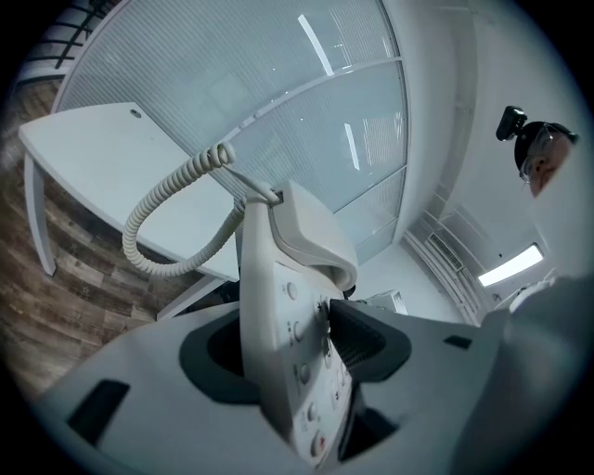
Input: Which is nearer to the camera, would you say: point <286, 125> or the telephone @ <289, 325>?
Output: the telephone @ <289, 325>
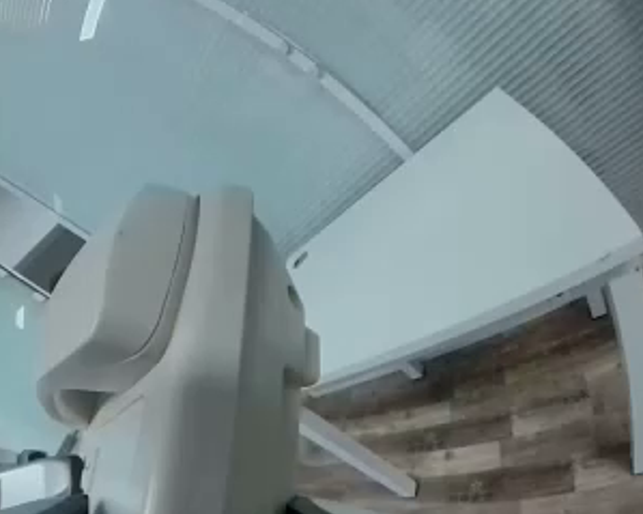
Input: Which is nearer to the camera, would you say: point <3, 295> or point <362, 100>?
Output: point <362, 100>
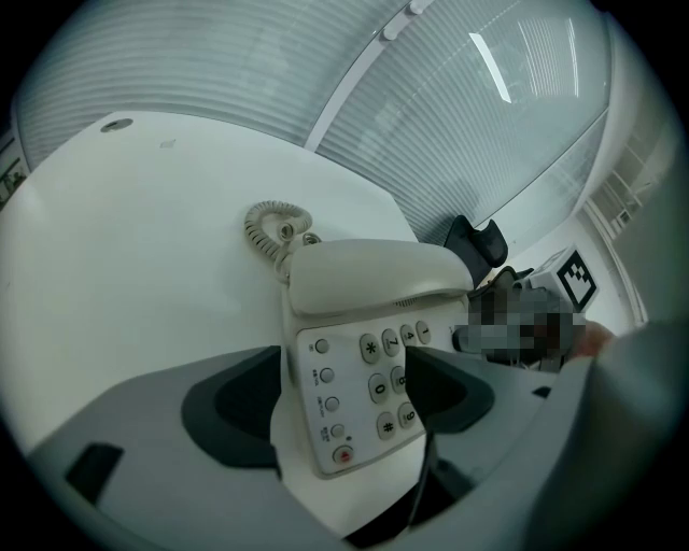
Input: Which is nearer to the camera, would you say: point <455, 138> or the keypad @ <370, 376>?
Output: the keypad @ <370, 376>
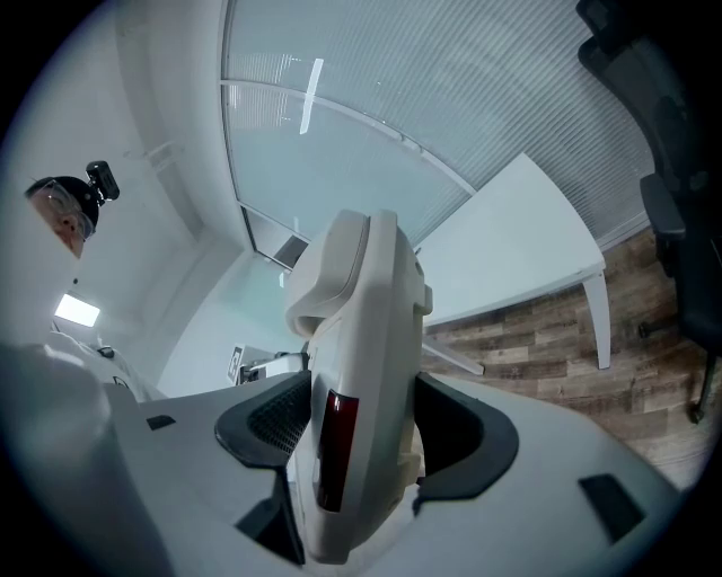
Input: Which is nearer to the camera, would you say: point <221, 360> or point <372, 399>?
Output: point <372, 399>
